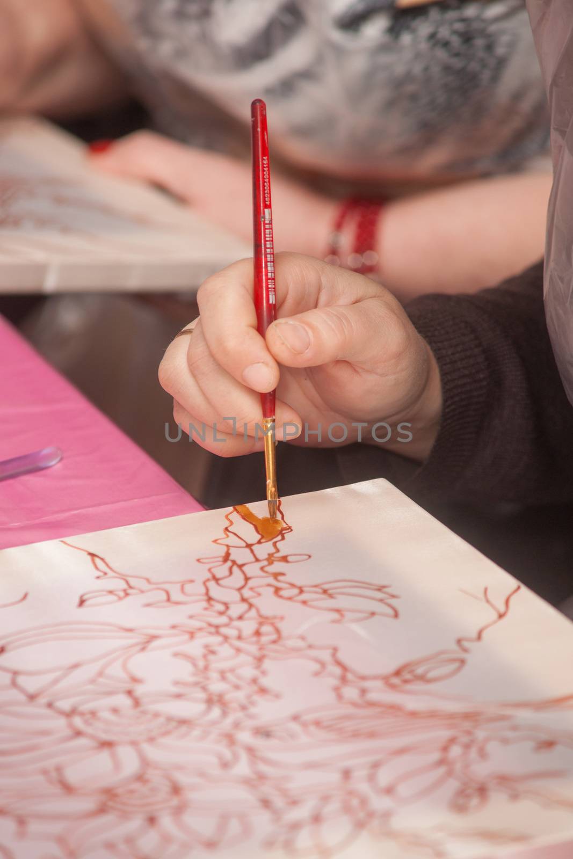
(1) Give me the range from the camera to the paintbrush at pixel (x=265, y=277).
Options: 7.5 cm | 14.0 cm | 48.1 cm | 25.9 cm
Solution: 48.1 cm
(2) Could you tell me the width of the paintbrush at pixel (x=265, y=277)? Measure in centimeters.
Solution: 0.6 cm
(3) How long is the paintbrush at pixel (x=265, y=277), measured along its longest visible side?
Options: 15.4 cm | 24.4 cm
Solution: 15.4 cm
